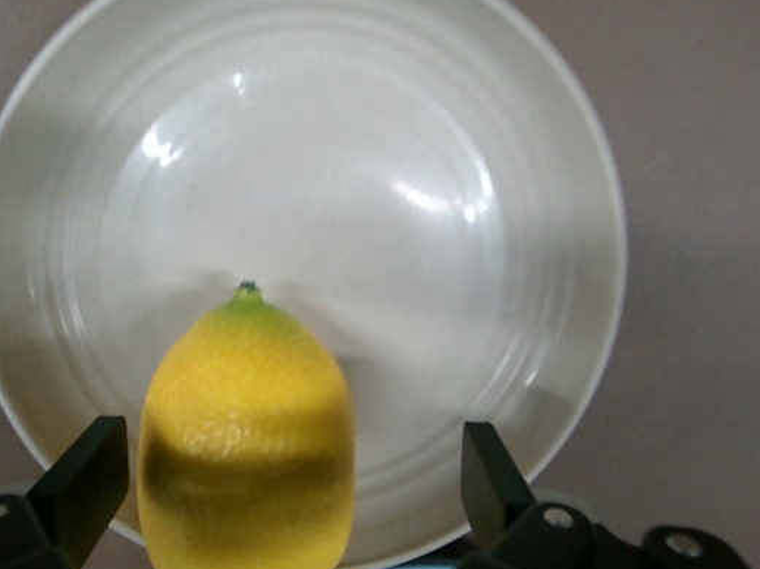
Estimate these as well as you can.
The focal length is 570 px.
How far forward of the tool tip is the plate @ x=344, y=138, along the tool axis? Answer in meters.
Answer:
0.033 m
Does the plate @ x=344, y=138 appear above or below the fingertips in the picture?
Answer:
above
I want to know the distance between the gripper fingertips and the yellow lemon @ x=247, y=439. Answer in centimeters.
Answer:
3.0 cm
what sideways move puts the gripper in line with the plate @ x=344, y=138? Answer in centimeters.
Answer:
right by 1.4 cm
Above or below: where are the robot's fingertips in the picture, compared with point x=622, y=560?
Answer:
above
